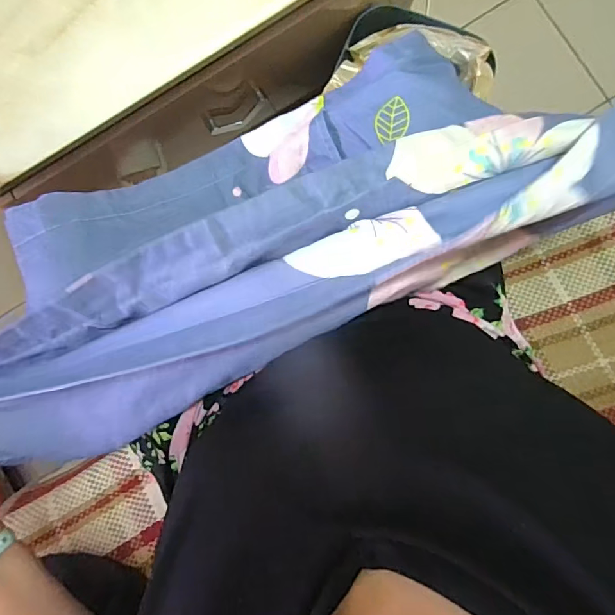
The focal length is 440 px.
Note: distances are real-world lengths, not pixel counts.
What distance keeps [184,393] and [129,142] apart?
2.254ft

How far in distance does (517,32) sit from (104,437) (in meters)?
1.103

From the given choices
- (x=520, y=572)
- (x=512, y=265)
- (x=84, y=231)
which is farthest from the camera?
(x=512, y=265)

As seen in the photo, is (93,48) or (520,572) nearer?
(520,572)

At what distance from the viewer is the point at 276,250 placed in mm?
348

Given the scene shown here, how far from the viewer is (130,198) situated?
492mm

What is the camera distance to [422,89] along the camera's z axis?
0.437m

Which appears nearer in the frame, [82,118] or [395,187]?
[395,187]

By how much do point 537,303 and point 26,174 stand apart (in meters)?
0.689

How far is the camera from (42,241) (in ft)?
1.446

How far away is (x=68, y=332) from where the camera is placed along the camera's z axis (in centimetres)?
36.5

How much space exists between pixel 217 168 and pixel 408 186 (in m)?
0.286

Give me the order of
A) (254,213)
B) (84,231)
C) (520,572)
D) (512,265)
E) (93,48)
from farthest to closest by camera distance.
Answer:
(512,265) → (93,48) → (84,231) → (254,213) → (520,572)

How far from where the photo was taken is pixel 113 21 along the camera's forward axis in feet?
1.616

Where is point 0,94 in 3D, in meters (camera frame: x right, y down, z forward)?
(-0.388, -0.269, 0.494)

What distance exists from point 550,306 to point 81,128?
26.08 inches

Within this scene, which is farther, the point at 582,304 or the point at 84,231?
the point at 582,304

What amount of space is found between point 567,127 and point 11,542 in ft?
1.923

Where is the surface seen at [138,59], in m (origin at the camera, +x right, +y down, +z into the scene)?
(-0.215, -0.315, 0.505)

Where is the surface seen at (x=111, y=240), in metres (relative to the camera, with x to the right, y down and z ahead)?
(-0.214, -0.076, 0.458)

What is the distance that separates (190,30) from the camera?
499 mm

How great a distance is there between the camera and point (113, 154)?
0.865 m

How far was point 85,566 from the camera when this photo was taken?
25.16 inches
